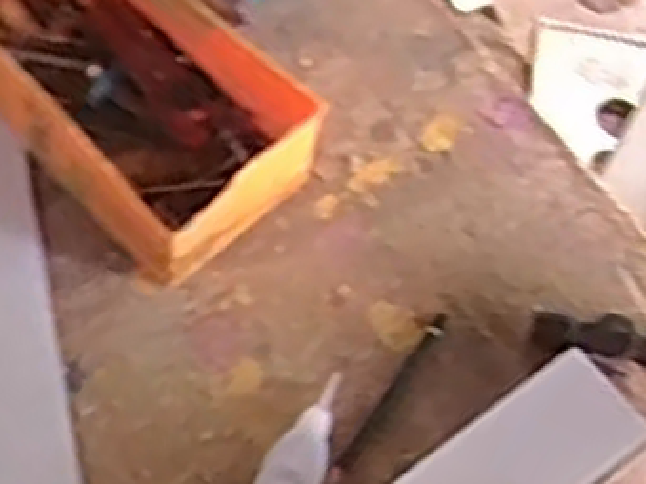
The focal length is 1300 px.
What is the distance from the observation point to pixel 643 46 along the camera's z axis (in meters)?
1.802

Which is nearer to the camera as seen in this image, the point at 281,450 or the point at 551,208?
the point at 281,450

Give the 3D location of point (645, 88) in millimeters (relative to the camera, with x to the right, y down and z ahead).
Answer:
(417, -201, 1767)

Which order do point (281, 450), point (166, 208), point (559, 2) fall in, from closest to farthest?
point (281, 450) → point (166, 208) → point (559, 2)

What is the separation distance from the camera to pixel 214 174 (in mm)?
776

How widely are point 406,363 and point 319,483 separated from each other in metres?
0.098

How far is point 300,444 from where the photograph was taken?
711mm

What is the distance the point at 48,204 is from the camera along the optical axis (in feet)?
2.555

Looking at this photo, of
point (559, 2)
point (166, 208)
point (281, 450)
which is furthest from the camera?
point (559, 2)

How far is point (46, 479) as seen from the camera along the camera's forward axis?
0.695 meters

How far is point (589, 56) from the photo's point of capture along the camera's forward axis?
70.00 inches

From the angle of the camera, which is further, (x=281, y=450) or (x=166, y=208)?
(x=166, y=208)

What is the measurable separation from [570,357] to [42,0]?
392 millimetres

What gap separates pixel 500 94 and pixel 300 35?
0.434 feet

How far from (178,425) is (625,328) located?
25.3 cm

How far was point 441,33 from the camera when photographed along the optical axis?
86.5cm

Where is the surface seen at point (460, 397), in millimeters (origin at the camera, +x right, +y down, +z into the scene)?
(76, 87, 747)

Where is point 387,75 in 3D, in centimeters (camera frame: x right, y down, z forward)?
(4.1, -10.7, 84.8)

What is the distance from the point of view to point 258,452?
0.726 m

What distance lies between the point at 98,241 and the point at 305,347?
0.141 meters

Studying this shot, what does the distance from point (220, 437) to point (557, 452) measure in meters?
0.180

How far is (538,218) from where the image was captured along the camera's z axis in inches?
31.65
